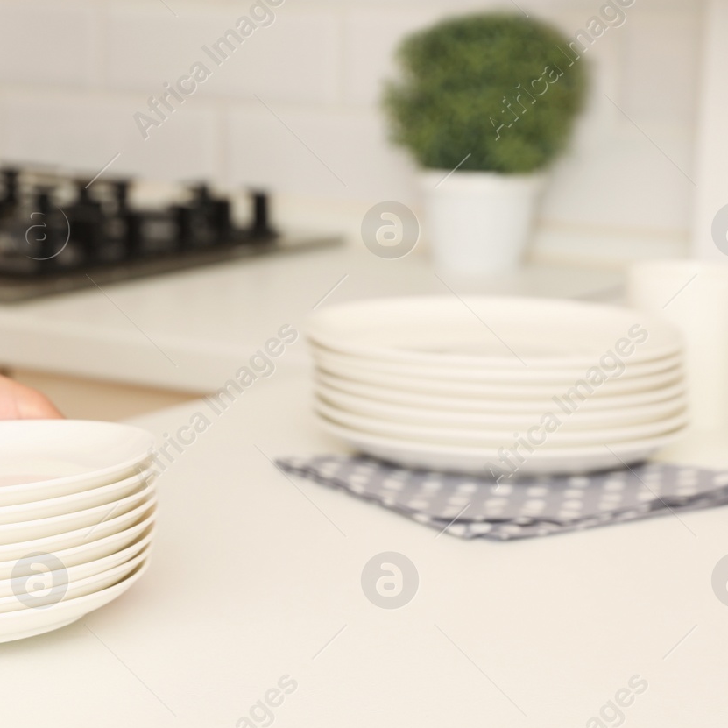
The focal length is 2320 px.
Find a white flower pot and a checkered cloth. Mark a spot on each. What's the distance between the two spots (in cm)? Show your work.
White flower pot: pixel (479, 219), depth ≈ 191.8 cm
Checkered cloth: pixel (526, 497), depth ≈ 129.2 cm
Offset across the image ≈ 21.0 cm
Depth offset = 191.8 - 129.2 = 62.6 cm
Total distance = √(offset across the image² + depth offset²) = √(21.0² + 62.6²) = 66.0 cm
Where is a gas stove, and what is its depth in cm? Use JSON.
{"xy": [60, 229], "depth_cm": 192.8}
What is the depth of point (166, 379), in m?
1.682
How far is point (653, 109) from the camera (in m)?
1.901
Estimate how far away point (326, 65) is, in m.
2.069
